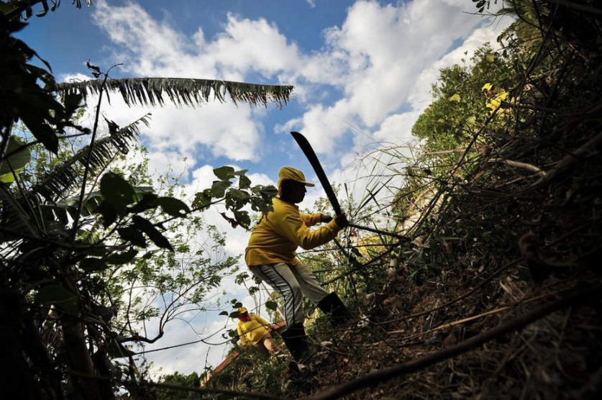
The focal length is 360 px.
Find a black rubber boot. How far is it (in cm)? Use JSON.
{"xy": [296, 342], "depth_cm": 233.6}
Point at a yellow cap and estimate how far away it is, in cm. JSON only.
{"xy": [292, 176], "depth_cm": 287.8}
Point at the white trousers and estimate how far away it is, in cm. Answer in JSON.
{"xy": [291, 287], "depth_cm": 252.0}
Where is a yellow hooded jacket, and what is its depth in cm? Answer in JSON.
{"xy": [285, 234], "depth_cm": 266.6}
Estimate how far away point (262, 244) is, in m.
2.727
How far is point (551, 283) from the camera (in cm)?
116.4
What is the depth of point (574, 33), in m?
1.715
